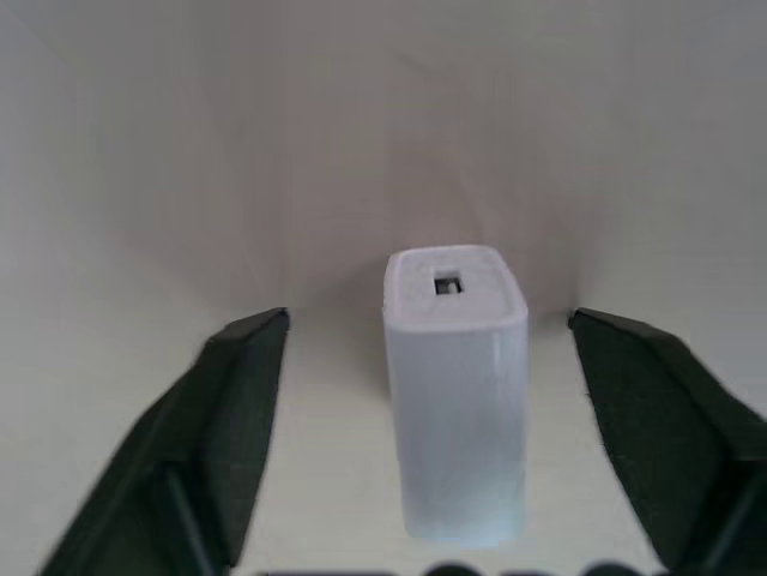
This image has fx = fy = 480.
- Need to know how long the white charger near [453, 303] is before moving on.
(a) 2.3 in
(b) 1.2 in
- a
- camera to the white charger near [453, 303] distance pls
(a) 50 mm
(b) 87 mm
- b
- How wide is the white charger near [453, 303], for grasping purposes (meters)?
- 0.024 m
